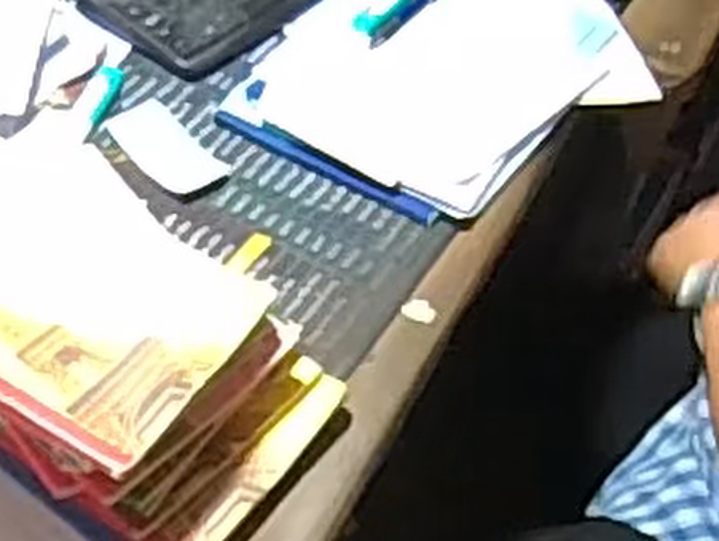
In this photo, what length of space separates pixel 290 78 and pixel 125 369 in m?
0.412

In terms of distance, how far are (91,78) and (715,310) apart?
20.92 inches

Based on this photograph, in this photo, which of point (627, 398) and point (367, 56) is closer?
point (367, 56)

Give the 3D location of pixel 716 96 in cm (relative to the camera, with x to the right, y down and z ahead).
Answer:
(47.7, -23.4, 174.5)

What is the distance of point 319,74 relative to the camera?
1.102 meters

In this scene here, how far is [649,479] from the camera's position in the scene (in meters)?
1.174

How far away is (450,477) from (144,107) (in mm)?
638

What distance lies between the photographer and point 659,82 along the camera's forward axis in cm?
120.8

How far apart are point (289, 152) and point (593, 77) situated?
286 millimetres

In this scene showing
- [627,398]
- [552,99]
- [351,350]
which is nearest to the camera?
[351,350]

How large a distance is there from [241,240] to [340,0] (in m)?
0.310

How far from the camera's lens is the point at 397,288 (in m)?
0.954

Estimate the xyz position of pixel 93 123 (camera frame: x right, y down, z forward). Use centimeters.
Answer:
(-21.6, -11.9, 101.8)

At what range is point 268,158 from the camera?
1.036m

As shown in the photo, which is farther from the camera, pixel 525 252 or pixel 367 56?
pixel 525 252

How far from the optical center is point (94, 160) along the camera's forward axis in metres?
0.979

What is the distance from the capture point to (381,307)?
3.076ft

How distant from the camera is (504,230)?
1.016 metres

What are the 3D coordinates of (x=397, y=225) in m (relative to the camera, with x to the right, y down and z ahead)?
(0.029, -0.035, 0.998)

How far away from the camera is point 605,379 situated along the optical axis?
56.89 inches

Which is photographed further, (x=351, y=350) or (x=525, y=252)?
(x=525, y=252)

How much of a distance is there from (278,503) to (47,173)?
1.039 ft

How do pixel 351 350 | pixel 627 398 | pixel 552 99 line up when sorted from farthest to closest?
pixel 627 398 > pixel 552 99 > pixel 351 350
